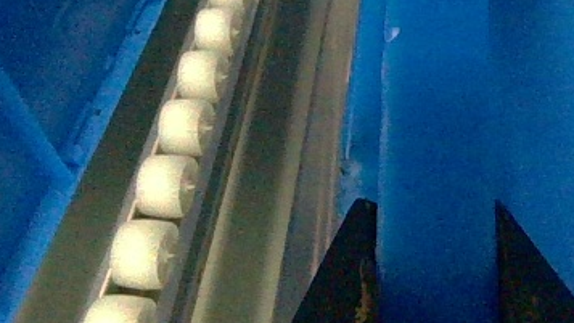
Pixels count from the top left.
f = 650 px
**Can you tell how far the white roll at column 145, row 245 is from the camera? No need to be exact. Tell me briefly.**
The camera is separated from the white roll at column 145, row 245 by 29 centimeters.

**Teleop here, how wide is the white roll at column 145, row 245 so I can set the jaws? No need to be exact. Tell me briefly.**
The white roll at column 145, row 245 measures 3 centimeters across.

